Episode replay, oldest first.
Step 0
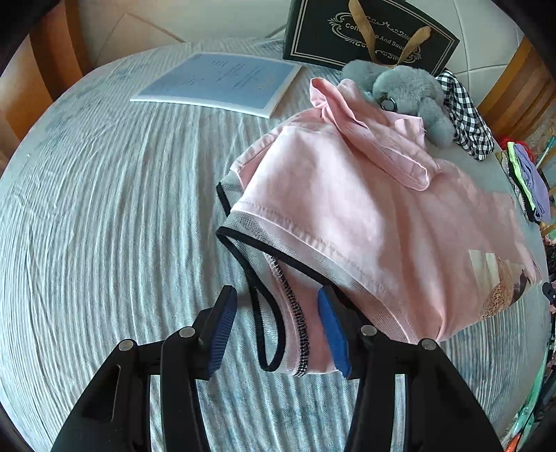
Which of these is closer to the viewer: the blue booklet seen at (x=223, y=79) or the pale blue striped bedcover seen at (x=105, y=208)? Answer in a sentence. Pretty sure it's the pale blue striped bedcover.
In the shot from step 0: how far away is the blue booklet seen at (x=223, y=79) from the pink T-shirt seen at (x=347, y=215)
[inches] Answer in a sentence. I get 9.1 inches.
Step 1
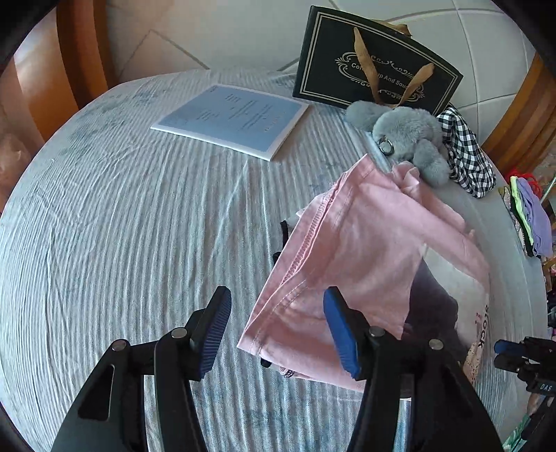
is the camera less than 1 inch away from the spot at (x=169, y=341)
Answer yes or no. no
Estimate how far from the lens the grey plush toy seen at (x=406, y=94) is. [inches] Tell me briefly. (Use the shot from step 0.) Looks like 7.5 inches.
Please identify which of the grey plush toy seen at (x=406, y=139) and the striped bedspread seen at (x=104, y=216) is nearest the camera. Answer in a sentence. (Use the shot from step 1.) The closer one is the striped bedspread.
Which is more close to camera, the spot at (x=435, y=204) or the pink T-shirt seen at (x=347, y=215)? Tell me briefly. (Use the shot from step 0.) The pink T-shirt seen at (x=347, y=215), I think.
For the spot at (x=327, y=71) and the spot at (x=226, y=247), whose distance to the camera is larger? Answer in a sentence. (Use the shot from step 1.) The spot at (x=327, y=71), it's more distant.
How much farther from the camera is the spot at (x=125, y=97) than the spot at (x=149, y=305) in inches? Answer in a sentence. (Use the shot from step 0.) The spot at (x=125, y=97) is farther by 2.9 inches.
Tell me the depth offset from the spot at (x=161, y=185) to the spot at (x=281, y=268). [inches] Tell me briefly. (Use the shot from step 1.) Close to -1.6 inches.
